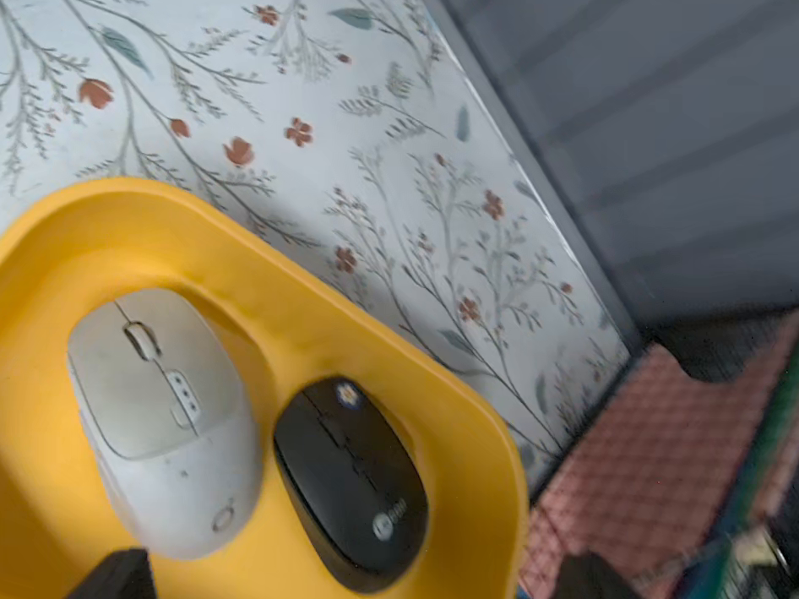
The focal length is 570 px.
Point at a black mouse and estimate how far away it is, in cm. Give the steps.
Position in the image: (348, 470)
Edges: (296, 512), (409, 456)
Apparent span = sqrt((409 - 296)^2 + (512 - 456)^2) = 126 px
True span ≈ 5.9 cm
Distance = focal length * true span / apparent span = 570 * 5.9 / 126 = 26.7 cm
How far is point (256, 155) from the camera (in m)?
0.317
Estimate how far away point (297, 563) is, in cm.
26.8
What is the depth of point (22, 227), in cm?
18.9
